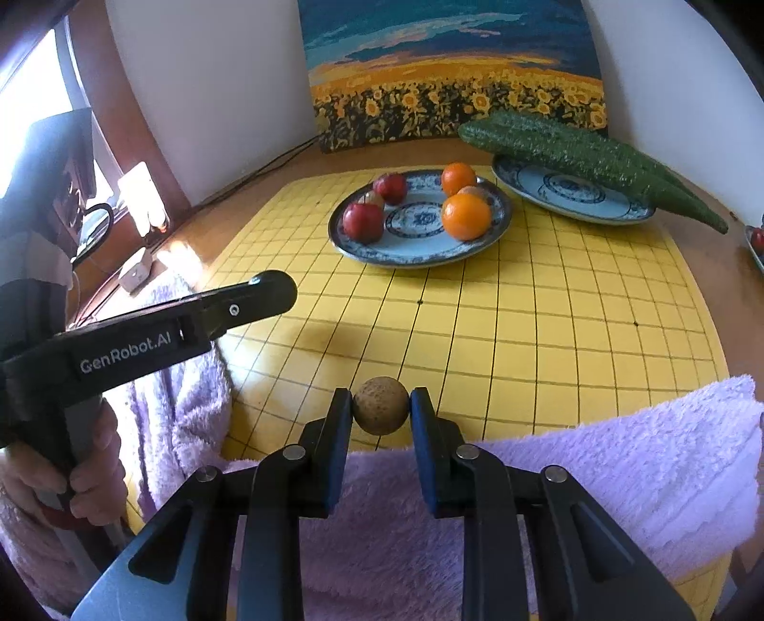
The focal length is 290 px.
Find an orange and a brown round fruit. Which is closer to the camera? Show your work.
Orange: pixel (465, 216), depth: about 17.9 cm
Brown round fruit: pixel (380, 401), depth: about 11.1 cm
Comparison: 11.1 < 17.9
Closer to the camera: brown round fruit
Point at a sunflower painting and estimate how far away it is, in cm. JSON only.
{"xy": [396, 69], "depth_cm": 33.5}
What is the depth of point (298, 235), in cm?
26.5
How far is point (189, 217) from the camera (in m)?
0.435
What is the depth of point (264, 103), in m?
0.414
